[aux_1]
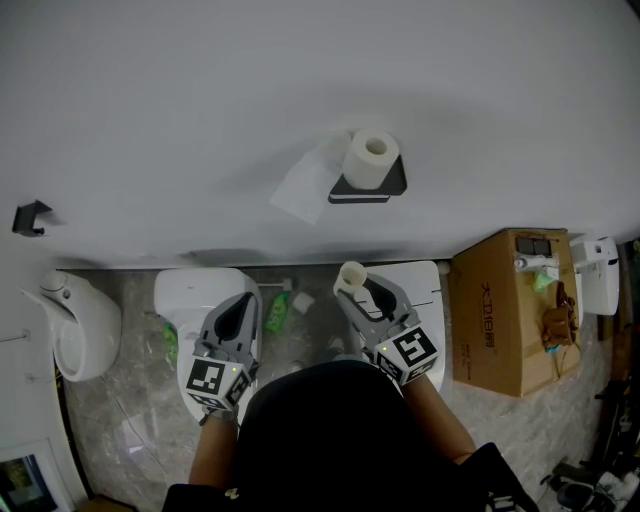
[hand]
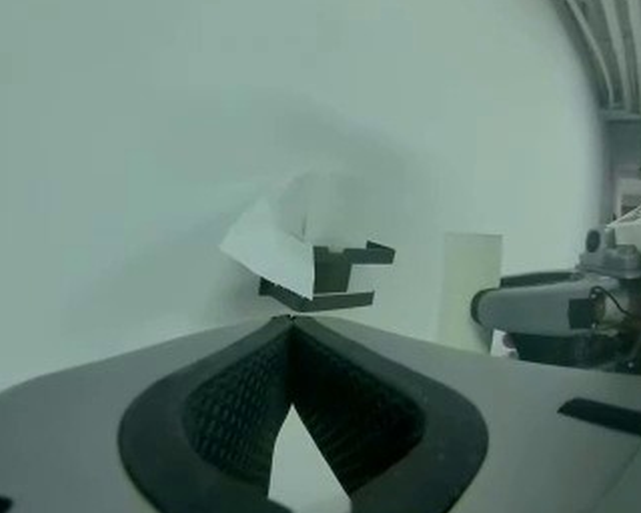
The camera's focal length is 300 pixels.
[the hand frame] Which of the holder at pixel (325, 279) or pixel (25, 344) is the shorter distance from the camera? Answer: Pixel (25, 344)
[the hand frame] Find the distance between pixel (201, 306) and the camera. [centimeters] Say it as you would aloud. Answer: Thirty-eight centimetres
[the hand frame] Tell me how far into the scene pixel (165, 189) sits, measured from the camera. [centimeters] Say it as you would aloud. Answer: Thirty-two centimetres
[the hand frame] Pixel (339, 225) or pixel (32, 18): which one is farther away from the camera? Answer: Pixel (339, 225)
